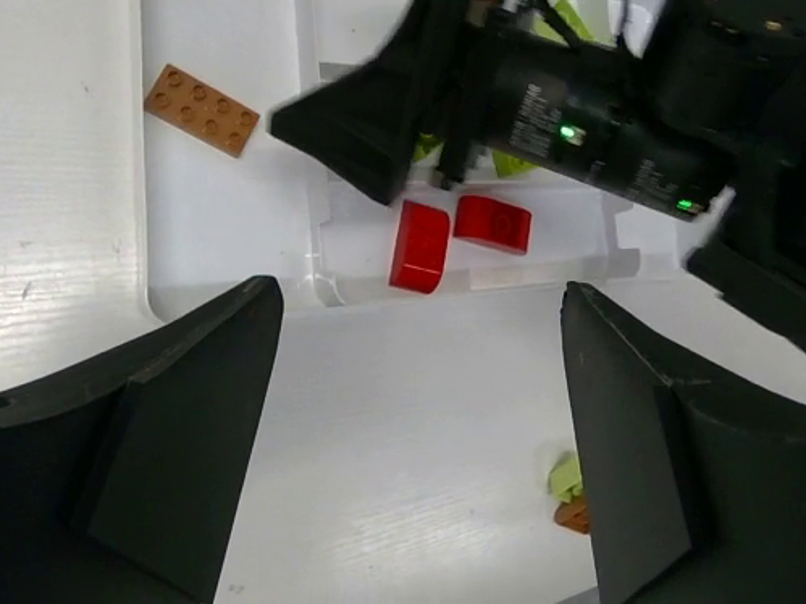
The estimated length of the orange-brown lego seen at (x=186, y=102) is 6 centimetres.
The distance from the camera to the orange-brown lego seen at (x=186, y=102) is 39 centimetres.
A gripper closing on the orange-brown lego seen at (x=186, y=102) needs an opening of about 3 centimetres.
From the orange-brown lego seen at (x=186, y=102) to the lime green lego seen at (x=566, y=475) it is 38 centimetres.
